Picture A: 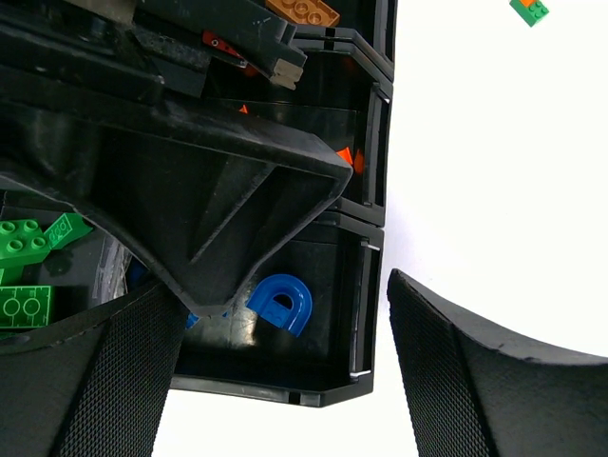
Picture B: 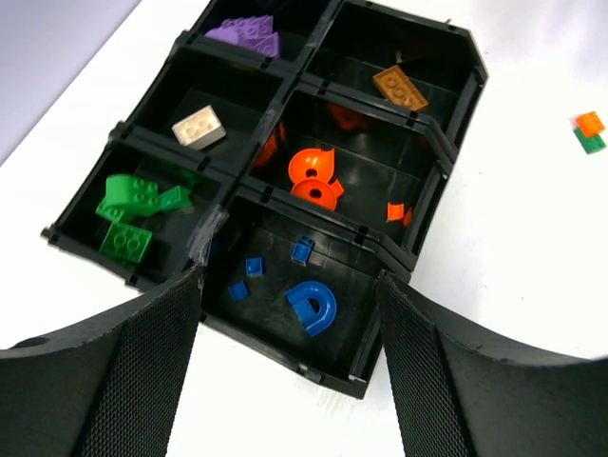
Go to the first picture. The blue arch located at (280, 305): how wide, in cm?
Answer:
4.8 centimeters wide.
